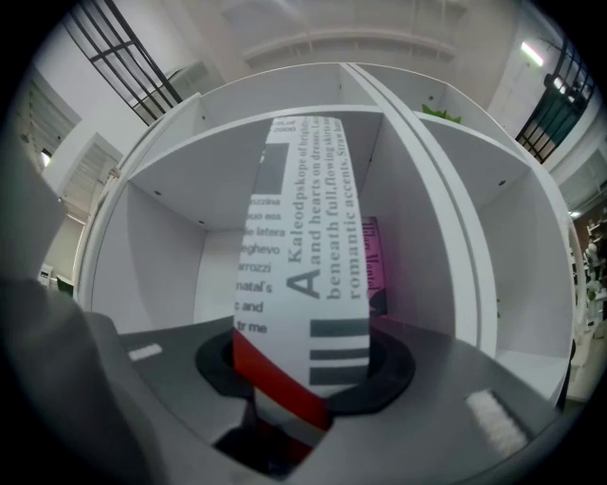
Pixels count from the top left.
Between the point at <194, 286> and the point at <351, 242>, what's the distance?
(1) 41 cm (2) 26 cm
1
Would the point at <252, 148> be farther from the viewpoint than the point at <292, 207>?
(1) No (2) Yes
2
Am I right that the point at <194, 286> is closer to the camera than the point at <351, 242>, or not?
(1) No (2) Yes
1
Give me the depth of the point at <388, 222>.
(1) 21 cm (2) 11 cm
2
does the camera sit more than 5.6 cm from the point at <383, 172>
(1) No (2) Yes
2
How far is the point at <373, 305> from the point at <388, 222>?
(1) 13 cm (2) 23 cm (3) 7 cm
3
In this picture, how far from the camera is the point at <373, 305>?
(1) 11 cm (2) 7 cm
1
